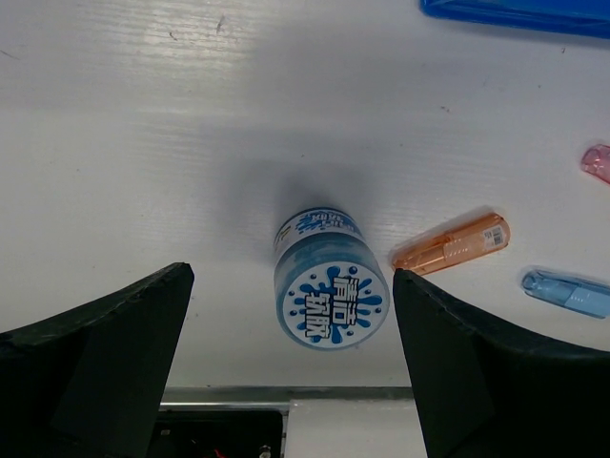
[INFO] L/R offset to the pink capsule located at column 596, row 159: right: 201mm
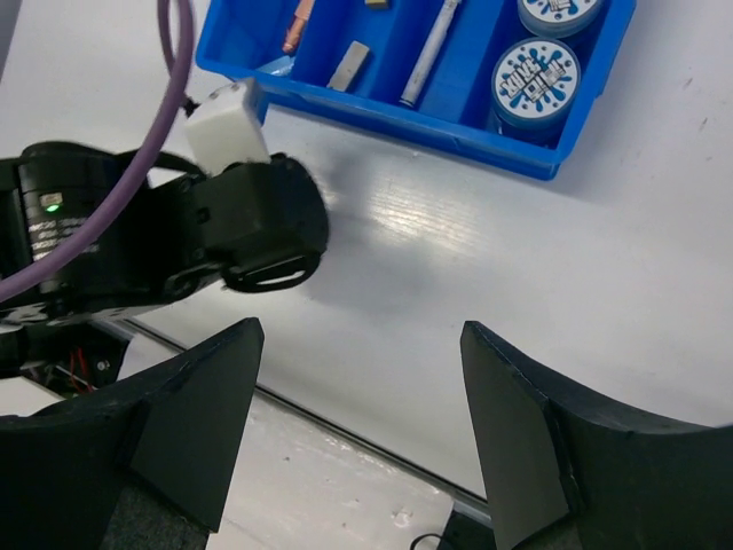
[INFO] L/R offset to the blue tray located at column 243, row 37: left: 131mm
